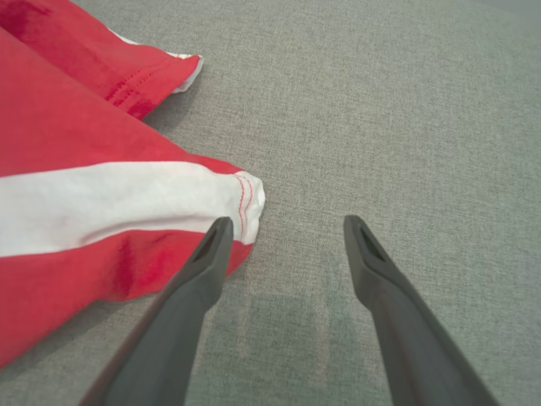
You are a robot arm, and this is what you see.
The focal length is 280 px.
Query: camera to the garment at (1, 113) distance pls
[A] 4.0 inches
[B] 0.5 inches
[C] 1.1 inches
[D] 2.1 inches
Result: A
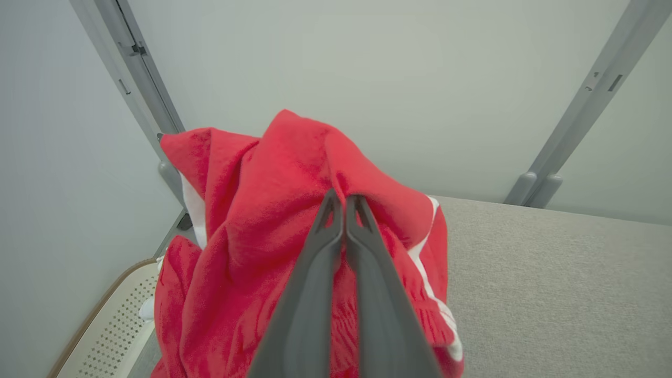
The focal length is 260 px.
Query: camera to pixel (245, 27) distance pls
[A] 10.3 inches
[B] 2.4 inches
[C] 21.3 inches
[D] 5.0 inches
Result: C
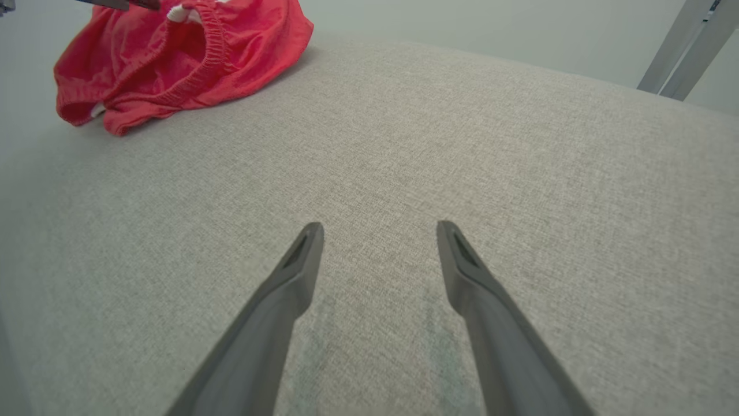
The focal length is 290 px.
Query: camera to the plain wall at (462, 23) distance pls
[A] 23.4 inches
[B] 49.0 inches
[C] 11.1 inches
Result: A
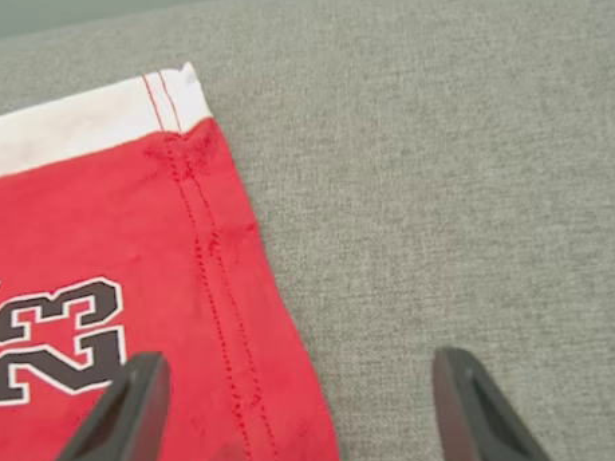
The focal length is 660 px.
Query: camera to pixel (205, 225) distance pls
[A] 2.2 inches
[B] 7.2 inches
[C] 4.0 inches
Result: B
